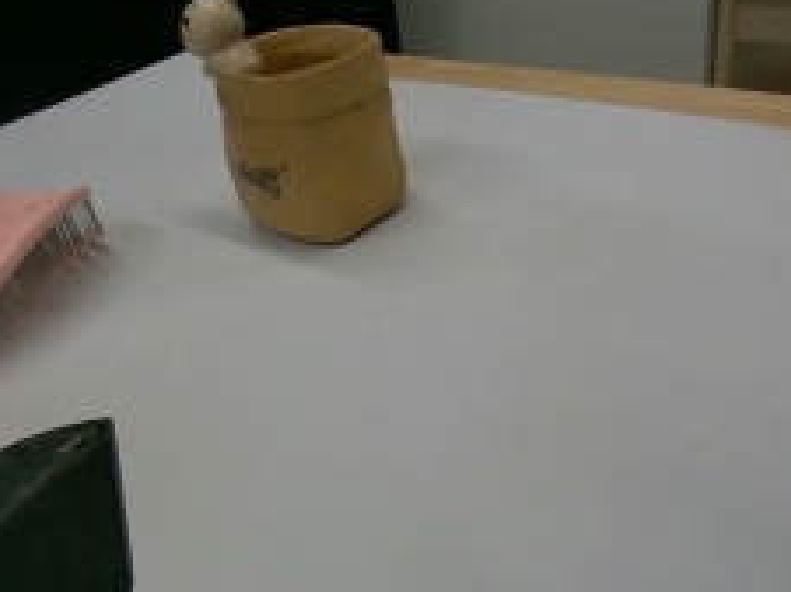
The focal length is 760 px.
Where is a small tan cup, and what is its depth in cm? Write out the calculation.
Position in the image: (313, 159)
Endpoints: (229, 151), (394, 120)
Apparent span = √((394 − 229)² + (151 − 120)²) = 168 px
Physical span ≈ 7.4 cm
Distance from the camera = focal length × physical span / apparent span = 760 × 7.4 / 168 = 33.5 cm
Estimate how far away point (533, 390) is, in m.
0.25
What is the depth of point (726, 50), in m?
1.38
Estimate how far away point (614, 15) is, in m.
1.43
